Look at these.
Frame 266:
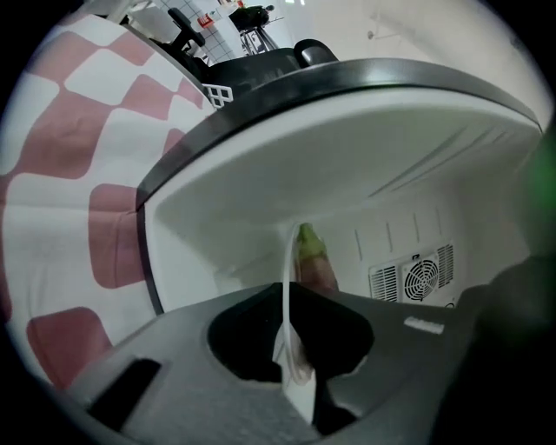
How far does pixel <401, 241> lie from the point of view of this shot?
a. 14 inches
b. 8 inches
b. 8 inches

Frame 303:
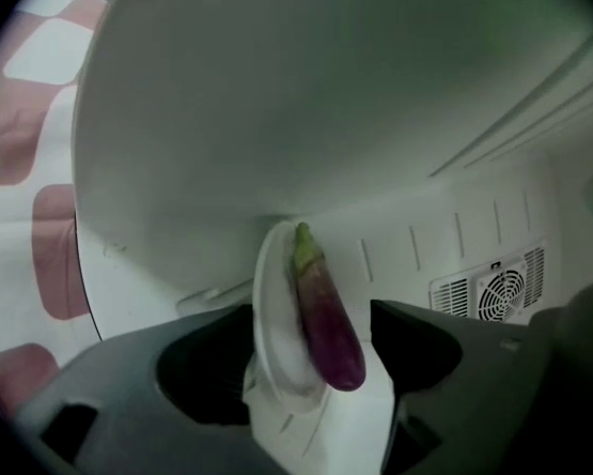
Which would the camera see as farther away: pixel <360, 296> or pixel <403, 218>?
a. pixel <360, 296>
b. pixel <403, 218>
a. pixel <360, 296>

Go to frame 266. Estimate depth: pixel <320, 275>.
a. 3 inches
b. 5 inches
b. 5 inches

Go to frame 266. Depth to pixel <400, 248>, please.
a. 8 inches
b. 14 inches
a. 8 inches

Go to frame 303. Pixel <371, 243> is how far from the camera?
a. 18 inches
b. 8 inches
b. 8 inches

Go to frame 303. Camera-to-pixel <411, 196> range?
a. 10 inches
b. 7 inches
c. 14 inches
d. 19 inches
b. 7 inches

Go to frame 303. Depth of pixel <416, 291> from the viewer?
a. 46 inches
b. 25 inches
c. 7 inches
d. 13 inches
c. 7 inches

